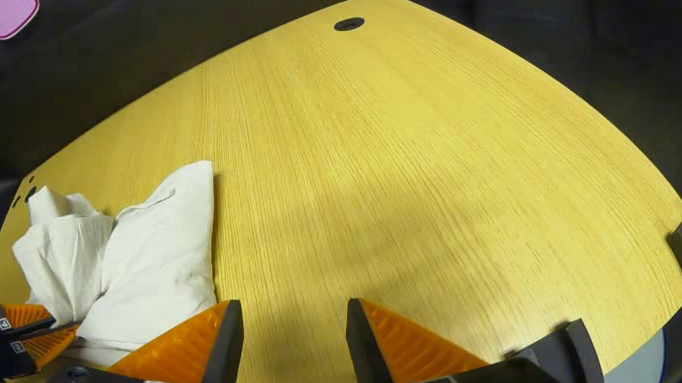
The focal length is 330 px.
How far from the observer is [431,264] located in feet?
0.797

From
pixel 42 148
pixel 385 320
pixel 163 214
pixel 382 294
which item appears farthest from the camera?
pixel 42 148

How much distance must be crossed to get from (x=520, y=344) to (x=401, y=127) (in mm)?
266

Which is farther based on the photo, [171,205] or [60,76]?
[60,76]

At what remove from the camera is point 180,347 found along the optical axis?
0.099 m

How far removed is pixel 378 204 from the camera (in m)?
0.289

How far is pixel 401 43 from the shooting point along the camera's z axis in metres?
0.448

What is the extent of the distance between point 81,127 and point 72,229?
507mm

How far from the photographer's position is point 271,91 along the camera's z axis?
1.474 feet

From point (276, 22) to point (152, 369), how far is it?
28.29 inches

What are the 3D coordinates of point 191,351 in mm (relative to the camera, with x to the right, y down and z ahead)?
(-53, 71, 98)

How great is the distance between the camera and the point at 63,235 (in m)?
0.256

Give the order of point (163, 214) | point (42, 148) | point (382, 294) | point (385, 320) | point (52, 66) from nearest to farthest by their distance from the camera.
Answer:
point (385, 320)
point (382, 294)
point (163, 214)
point (52, 66)
point (42, 148)

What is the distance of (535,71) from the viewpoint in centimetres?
33.7

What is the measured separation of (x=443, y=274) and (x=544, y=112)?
23.2 cm

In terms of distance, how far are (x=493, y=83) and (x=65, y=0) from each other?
728 millimetres

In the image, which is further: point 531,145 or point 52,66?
point 52,66

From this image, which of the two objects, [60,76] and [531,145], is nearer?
[531,145]

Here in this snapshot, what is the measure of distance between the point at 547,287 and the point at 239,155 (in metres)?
0.363

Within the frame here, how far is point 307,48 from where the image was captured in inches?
20.04

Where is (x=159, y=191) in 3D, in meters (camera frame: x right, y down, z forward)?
(-0.215, 0.003, 0.340)

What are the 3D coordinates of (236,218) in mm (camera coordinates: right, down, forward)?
(-107, 33, 319)

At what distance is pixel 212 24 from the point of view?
1.757 ft
